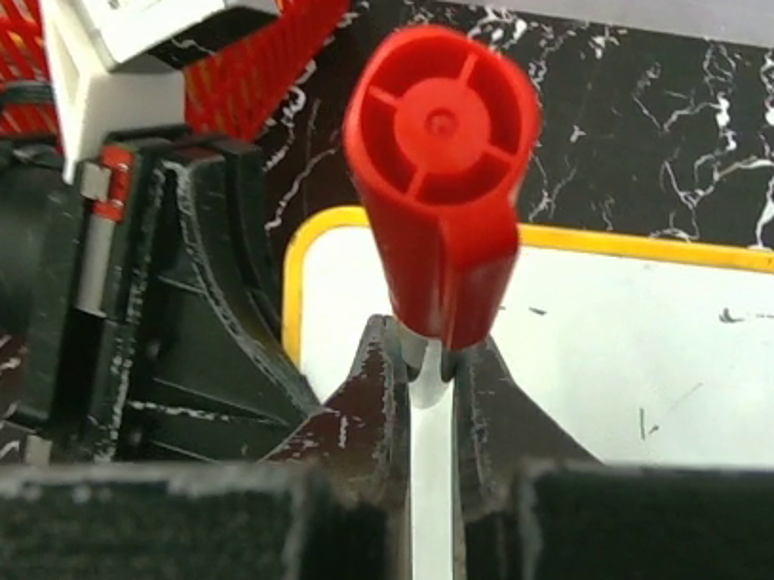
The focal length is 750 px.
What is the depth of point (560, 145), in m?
0.497
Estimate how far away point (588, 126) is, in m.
0.506
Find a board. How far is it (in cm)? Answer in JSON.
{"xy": [672, 352], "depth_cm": 21.5}
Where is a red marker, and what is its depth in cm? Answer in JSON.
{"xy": [444, 115], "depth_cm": 6.3}
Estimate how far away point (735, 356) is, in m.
0.213
